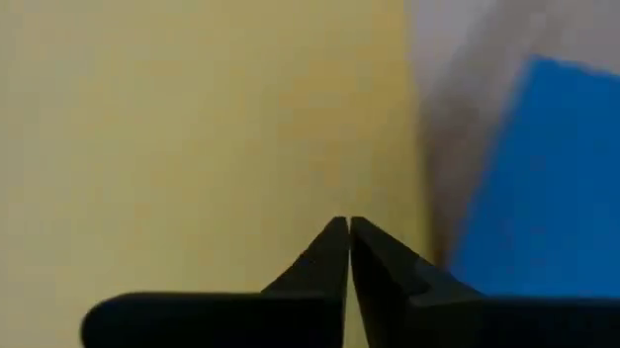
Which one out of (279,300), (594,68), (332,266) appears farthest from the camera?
(594,68)

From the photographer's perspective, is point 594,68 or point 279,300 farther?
point 594,68

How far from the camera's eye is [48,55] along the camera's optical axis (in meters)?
0.150

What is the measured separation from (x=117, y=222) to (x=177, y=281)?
0.129ft

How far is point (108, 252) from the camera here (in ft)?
0.481

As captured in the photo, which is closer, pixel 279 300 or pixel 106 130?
pixel 279 300

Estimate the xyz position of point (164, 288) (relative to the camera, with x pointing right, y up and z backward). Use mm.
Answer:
(-65, -51, -143)

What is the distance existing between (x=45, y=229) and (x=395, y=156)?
6.51 inches

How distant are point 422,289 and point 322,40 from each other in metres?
0.110

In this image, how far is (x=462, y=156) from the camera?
12.9 cm

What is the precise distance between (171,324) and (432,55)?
0.134m

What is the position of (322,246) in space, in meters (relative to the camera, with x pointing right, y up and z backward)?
(0.003, -0.018, -0.079)

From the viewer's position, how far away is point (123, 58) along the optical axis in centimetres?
14.5

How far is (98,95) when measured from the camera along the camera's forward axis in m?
0.149

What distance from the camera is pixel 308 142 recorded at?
0.455 ft

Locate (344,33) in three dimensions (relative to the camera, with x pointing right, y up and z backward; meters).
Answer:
(0.015, 0.060, -0.137)

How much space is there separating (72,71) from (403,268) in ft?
0.549

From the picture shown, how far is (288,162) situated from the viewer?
13.7cm

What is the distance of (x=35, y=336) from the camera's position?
0.494ft

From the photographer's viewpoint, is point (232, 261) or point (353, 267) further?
point (232, 261)

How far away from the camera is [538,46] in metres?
0.126

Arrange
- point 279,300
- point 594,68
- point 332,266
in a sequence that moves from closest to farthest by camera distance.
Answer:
point 279,300 < point 332,266 < point 594,68

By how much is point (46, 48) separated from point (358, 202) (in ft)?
0.527
